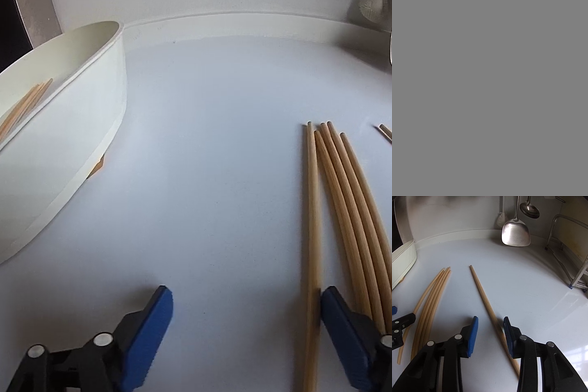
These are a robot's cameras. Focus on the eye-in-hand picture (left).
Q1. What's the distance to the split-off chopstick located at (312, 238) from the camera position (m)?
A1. That's 0.123 metres.

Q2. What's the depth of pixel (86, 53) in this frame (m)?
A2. I'd say 0.253 metres.

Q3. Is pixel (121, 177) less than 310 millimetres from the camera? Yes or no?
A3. Yes

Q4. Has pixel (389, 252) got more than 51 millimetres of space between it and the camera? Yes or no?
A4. Yes

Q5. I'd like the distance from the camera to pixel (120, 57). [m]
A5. Approximately 0.169 metres.

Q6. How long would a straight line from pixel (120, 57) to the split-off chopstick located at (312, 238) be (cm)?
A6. They're about 18.6 centimetres apart.

